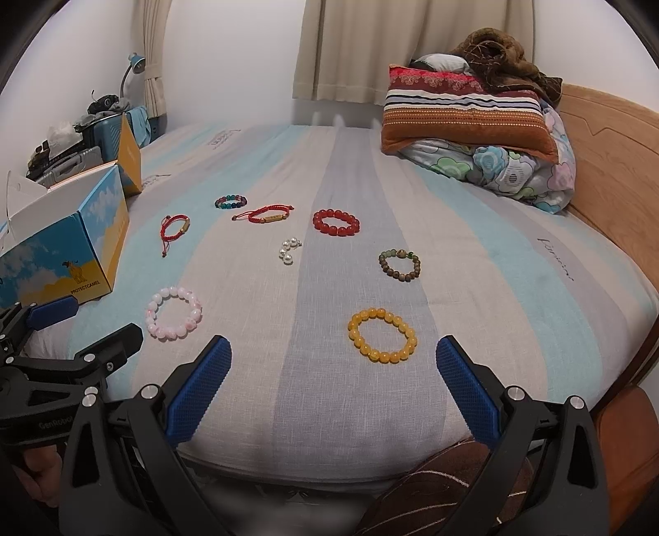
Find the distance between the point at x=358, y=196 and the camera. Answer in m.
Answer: The point at x=358, y=196 lies at roughly 0.514 m from the camera.
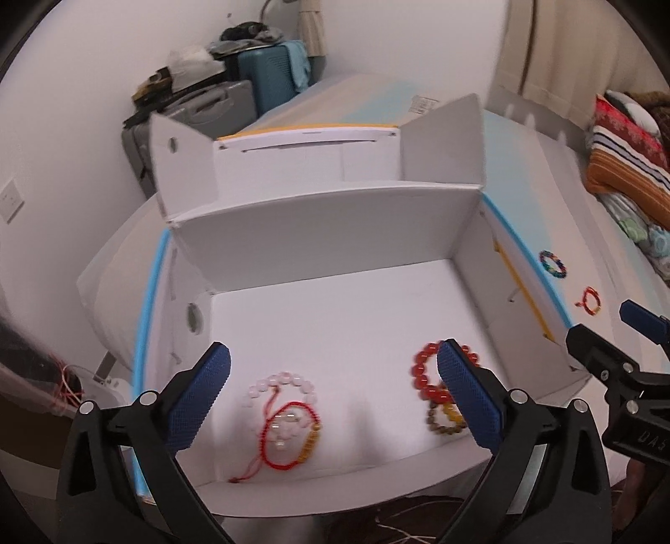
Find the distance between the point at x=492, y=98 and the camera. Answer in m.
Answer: The point at x=492, y=98 lies at roughly 0.807 m from the camera.
